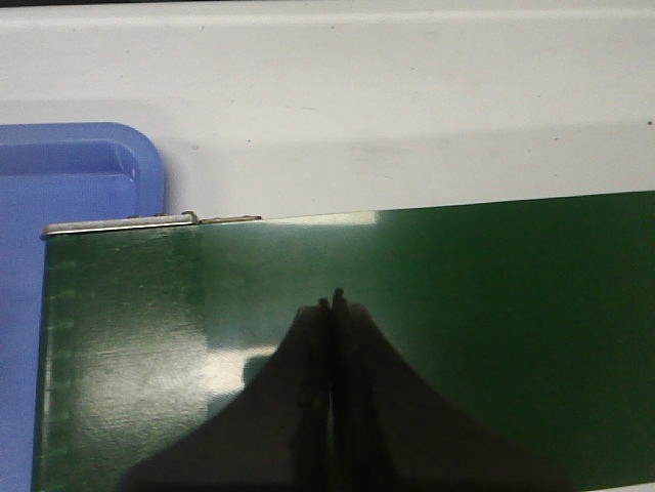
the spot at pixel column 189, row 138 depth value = 0.34 meters
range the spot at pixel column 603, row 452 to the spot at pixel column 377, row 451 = 0.24 meters
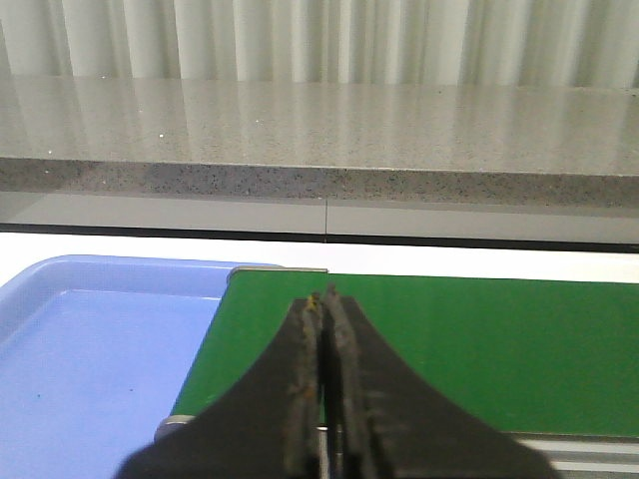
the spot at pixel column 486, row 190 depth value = 0.54 meters
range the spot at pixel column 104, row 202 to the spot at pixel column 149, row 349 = 0.24 meters
